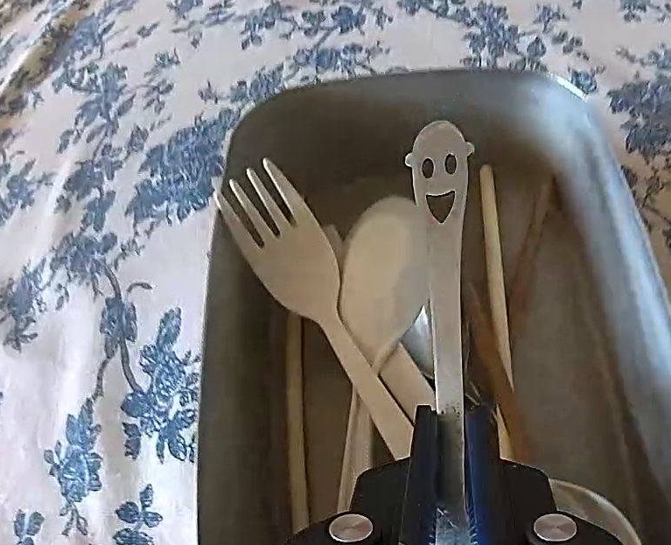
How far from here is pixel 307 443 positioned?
17.1cm

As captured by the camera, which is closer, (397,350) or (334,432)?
(397,350)

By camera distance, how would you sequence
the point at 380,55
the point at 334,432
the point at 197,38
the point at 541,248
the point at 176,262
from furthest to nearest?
1. the point at 197,38
2. the point at 380,55
3. the point at 176,262
4. the point at 541,248
5. the point at 334,432

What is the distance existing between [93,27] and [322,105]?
0.285 m

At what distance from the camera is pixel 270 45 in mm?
294

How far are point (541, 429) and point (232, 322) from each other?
4.05 inches

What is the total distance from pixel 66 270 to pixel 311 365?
130mm

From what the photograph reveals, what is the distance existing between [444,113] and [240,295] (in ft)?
0.324

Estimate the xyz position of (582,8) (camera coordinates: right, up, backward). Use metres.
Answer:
(0.145, 0.168, -0.280)

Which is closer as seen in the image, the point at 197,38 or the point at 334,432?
the point at 334,432

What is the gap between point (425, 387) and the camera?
0.138 metres

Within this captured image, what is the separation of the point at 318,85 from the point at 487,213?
81 millimetres

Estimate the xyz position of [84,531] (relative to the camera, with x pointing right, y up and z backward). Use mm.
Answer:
(-97, -91, -166)

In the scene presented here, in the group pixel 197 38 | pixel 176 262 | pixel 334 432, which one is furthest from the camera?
pixel 197 38

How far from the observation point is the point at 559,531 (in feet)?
0.232

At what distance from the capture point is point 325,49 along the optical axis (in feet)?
0.931

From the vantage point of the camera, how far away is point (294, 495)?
16.1cm

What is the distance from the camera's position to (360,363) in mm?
149

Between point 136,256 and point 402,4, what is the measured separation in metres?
0.210

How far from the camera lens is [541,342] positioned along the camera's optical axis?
175 millimetres

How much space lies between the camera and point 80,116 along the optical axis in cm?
29.4

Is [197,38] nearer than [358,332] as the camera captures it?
No

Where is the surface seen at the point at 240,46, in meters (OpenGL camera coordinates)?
(-0.061, 0.132, -0.298)
